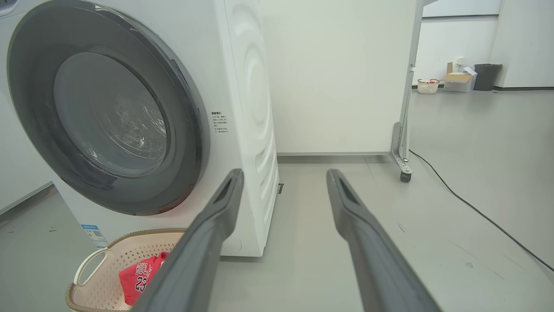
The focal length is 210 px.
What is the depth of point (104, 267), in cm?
50.9
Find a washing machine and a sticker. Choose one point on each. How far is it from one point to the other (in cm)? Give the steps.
Washing machine: pixel (135, 83), depth: about 41.8 cm
Sticker: pixel (218, 117), depth: about 41.3 cm
Offset across the image: about 17.8 cm
Depth offset = 41.8 - 41.3 = 0.5 cm
Straight-line distance = sqrt(offset across the image^2 + depth offset^2) = sqrt(17.8^2 + 0.5^2) = 17.8 cm
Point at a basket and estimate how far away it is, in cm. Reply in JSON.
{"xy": [95, 296], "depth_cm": 46.5}
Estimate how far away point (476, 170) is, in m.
0.680
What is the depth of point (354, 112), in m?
0.800
